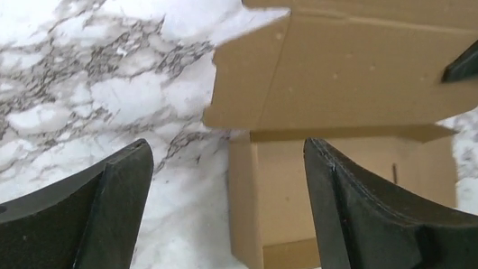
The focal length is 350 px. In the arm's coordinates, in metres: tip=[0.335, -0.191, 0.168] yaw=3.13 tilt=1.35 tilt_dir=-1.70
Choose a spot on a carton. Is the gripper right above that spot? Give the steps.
Carton: at (344, 70)
Going straight down, the gripper lands at: (147, 202)
Offset right in the image ≈ 0.095 m
Offset up in the image ≈ 0.073 m
Image right, in the arm's axes = (cos(yaw), sin(yaw)) = (cos(3.13), sin(3.13)) = (-1.000, 0.012)
Image up, in the arm's axes = (-sin(yaw), cos(yaw)) = (-0.012, -1.000)
Move = offset right × image right + offset up × image up = 0.095 × (-1.000, 0.012) + 0.073 × (-0.012, -1.000) = (-0.096, -0.072) m
New position = tip + move = (0.335, -0.191) + (-0.096, -0.072) = (0.239, -0.263) m
Distance to move = √((-0.096)² + (-0.072)²) = 0.120 m
Lined up (within 0.02 m)? 0.120 ≥ 0.02, so no
